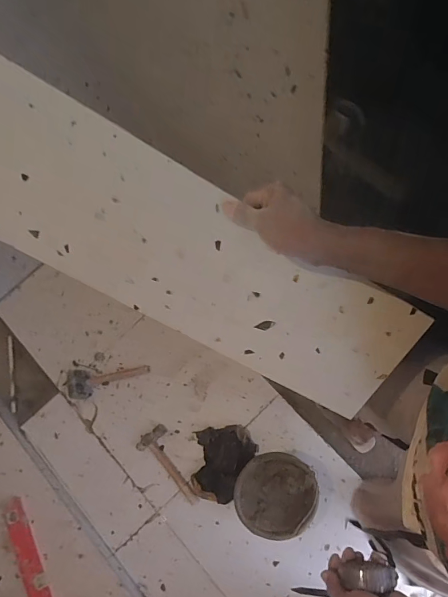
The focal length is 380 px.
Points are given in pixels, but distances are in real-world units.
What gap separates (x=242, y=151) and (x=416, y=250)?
0.74 metres

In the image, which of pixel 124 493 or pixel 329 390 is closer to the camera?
pixel 329 390

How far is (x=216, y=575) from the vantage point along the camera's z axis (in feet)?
3.77

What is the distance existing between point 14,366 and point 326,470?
1281mm

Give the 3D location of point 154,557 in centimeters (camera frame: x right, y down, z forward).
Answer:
(-23.0, 87.5, 120.1)

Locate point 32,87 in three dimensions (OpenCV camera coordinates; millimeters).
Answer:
(-191, -210, 469)

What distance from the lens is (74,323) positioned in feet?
5.21

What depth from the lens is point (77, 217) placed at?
51.1cm

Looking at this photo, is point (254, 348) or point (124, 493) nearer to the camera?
point (254, 348)

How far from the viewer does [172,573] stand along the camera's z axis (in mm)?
1181

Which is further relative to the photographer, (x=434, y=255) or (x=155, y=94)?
(x=155, y=94)

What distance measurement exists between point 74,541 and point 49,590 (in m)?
0.16

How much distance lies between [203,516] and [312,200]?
3.476ft

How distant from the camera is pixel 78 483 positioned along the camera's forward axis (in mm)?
1362

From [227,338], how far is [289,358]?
91mm

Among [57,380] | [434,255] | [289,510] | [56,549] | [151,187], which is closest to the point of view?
[434,255]

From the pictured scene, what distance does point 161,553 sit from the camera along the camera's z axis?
1202 mm

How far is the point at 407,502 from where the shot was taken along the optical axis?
453 millimetres

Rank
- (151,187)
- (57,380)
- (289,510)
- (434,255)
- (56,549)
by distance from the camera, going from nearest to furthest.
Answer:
(434,255)
(151,187)
(289,510)
(56,549)
(57,380)

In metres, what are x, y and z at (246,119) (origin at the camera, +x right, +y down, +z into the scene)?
(0.062, -0.389, 0.939)

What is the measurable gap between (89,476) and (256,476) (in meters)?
0.64

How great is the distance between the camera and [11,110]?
1.577ft

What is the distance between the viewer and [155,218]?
0.50 metres
